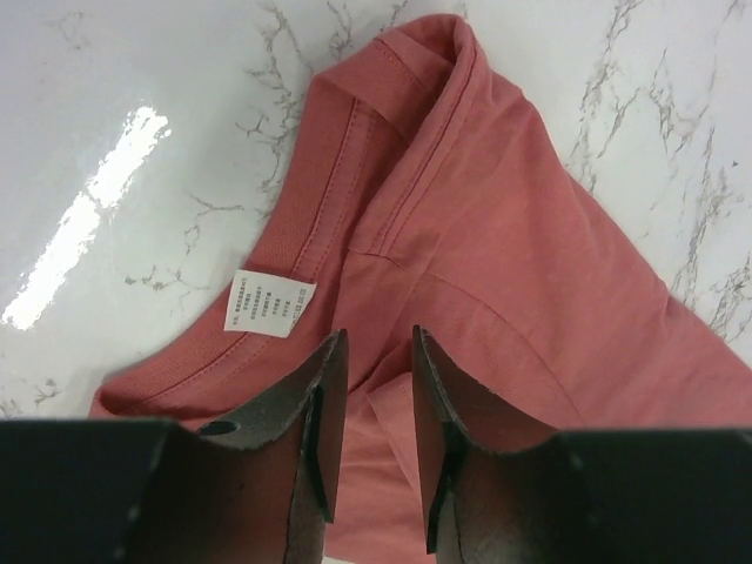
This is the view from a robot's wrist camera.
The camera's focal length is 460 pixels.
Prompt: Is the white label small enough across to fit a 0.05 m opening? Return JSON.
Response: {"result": true}

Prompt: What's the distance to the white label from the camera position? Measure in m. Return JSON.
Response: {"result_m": 0.19}

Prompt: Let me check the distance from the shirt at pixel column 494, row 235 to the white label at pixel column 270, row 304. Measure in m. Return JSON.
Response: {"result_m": 0.11}

